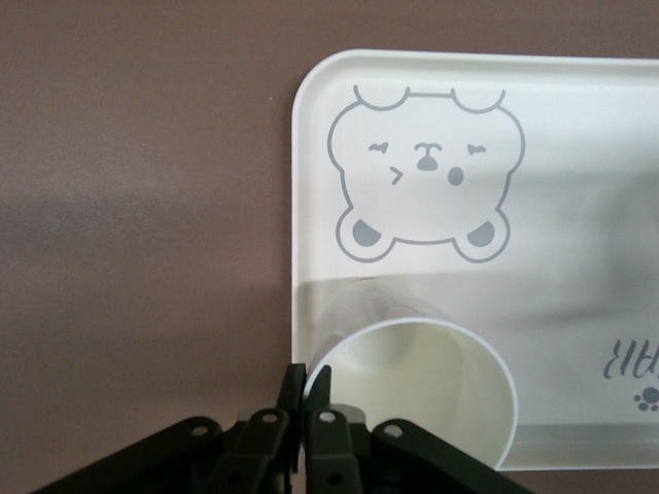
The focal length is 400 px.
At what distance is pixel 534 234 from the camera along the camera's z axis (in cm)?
21.6

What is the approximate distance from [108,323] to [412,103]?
0.198 metres

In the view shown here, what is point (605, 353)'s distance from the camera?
22.7 centimetres

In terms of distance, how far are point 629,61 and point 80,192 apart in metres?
0.288

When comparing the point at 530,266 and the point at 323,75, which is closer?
the point at 323,75

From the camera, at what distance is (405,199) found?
21.0cm

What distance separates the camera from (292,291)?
0.205 metres

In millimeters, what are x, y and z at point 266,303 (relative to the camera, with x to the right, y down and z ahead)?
(-36, 28, 217)

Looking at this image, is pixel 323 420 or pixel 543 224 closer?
pixel 323 420

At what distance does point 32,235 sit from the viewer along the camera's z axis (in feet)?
0.677

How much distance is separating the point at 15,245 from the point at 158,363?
9.6cm

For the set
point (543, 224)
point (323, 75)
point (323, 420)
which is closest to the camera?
point (323, 420)

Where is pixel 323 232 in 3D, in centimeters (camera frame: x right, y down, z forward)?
(-0.5, -1.0, 21.0)

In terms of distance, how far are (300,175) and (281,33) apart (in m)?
0.072

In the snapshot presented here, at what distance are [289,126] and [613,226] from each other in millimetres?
184

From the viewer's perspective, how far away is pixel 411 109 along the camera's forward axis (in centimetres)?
20.3

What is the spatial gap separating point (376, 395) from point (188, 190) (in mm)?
143

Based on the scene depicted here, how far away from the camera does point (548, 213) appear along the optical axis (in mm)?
215

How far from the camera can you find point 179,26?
19.7cm

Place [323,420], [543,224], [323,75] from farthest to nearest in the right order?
1. [543,224]
2. [323,75]
3. [323,420]

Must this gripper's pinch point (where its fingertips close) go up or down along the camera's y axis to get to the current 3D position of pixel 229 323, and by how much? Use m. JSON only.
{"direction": "up", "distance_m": 0.023}

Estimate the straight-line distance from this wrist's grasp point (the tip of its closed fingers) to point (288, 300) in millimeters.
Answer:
65

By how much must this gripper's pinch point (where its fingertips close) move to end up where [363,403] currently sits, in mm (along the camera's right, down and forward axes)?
(26, 14, 34)

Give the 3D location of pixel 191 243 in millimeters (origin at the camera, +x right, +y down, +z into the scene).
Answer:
(-75, -4, 211)

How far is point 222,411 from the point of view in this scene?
0.734 ft

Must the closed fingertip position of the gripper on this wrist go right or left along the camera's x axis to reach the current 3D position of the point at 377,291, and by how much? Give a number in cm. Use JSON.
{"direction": "right", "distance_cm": 3.3}

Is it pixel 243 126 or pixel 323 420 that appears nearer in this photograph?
pixel 323 420
